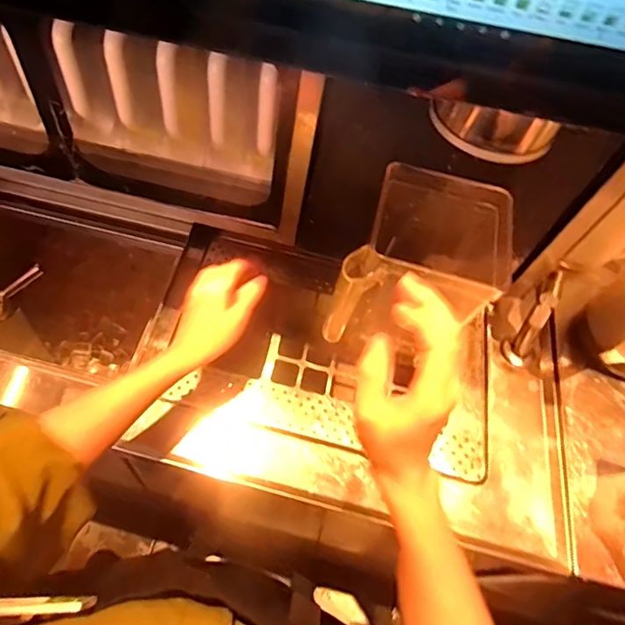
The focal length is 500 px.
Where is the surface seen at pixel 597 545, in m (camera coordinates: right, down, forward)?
(0.311, 0.255, 0.608)

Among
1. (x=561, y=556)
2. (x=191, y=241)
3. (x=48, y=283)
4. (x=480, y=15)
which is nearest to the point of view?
(x=480, y=15)

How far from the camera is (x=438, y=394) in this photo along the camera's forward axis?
0.32m

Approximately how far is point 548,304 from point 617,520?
0.844 ft

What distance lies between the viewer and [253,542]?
566 mm

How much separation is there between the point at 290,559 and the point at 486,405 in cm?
31.7

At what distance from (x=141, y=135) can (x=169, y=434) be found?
1.330 feet

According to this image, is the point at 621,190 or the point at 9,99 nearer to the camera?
the point at 621,190

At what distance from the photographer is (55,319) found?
3.510 ft

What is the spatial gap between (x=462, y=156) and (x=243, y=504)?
0.46 m

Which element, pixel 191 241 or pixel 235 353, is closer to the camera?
pixel 235 353

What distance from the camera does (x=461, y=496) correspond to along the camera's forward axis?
2.076 feet

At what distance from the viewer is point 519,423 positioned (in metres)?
0.68

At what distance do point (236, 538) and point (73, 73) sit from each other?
57.9cm

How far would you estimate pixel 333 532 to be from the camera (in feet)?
1.89

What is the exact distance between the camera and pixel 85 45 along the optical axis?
543 mm

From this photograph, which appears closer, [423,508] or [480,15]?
[480,15]

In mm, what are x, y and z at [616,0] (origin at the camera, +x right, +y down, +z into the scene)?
(151, -156, 250)

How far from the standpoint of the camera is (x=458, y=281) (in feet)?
1.65

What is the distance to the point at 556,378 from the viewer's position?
2.331ft

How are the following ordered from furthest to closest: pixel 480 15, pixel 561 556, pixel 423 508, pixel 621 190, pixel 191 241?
pixel 191 241
pixel 561 556
pixel 621 190
pixel 423 508
pixel 480 15

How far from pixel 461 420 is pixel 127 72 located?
1.970ft

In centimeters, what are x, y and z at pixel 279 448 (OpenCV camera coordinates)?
(-4.3, 16.6, 62.7)
